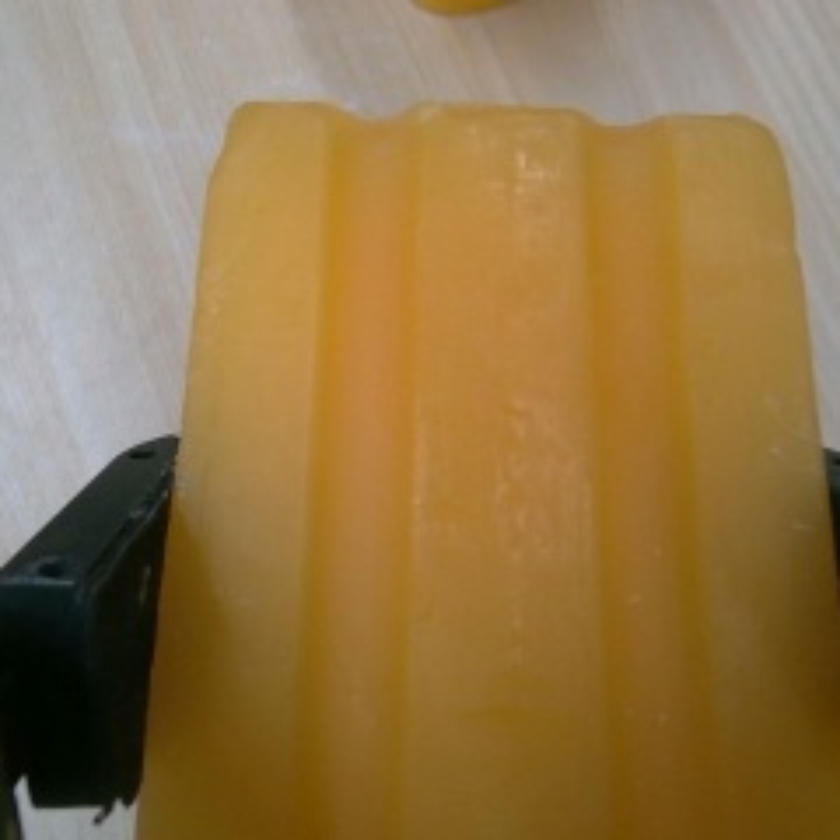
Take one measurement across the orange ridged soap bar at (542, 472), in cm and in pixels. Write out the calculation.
Real size ≈ 6.7 cm
Edges: (180, 472), (820, 472)
Size in the image = 820 − 180 = 640 px
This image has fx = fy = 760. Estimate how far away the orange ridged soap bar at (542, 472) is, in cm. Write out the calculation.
Distance = focal length × real size ÷ size in the image = 760 × 6.7 ÷ 640 = 8.0 cm
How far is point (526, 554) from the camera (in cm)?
7.6
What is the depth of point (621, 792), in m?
0.07
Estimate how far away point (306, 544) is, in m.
0.08
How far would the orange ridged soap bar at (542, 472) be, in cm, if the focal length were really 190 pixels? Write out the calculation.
Distance = focal length × real size ÷ size in the image = 190 × 6.7 ÷ 640 = 2.0 cm
